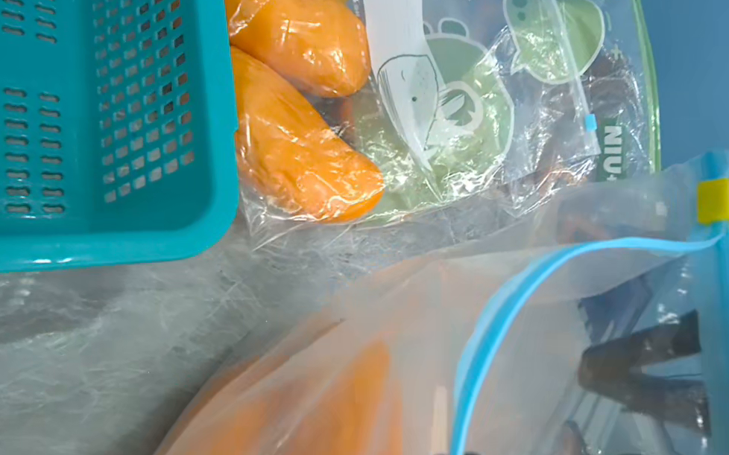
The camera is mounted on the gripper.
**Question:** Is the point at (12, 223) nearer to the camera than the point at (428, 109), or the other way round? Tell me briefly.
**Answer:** Should be the point at (12, 223).

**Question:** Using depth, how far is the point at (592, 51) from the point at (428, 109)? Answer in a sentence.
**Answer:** It's about 7.2 in.

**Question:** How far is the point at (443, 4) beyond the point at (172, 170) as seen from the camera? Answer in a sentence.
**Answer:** My estimate is 5.6 in.

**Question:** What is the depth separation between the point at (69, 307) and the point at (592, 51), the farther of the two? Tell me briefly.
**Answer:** Roughly 5.0 in farther from the camera.

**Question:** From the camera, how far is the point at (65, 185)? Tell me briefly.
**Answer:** Roughly 12.8 in from the viewpoint.

